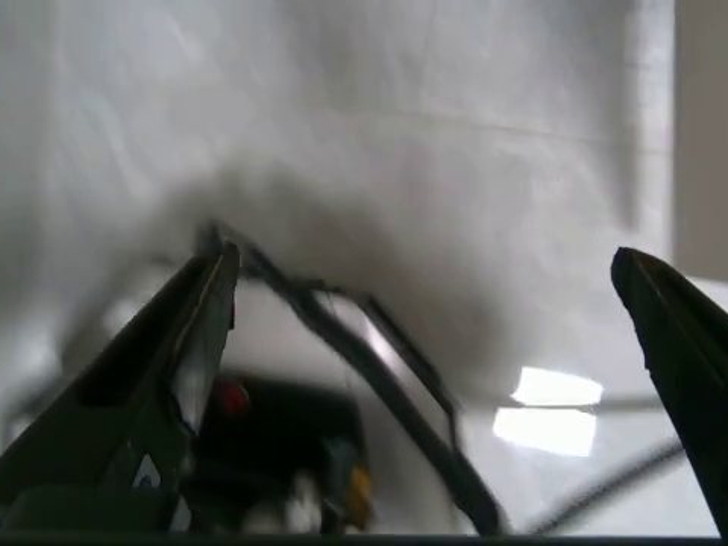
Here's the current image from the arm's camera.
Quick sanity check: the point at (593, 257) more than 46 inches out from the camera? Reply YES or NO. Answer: NO
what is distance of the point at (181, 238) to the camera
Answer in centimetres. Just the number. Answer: 78.3
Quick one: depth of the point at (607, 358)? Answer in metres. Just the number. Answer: 0.670
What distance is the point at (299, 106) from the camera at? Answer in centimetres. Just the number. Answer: 71.6
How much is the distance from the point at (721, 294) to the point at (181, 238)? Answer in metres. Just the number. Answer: 0.775
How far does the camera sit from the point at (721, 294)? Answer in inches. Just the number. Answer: 25.1
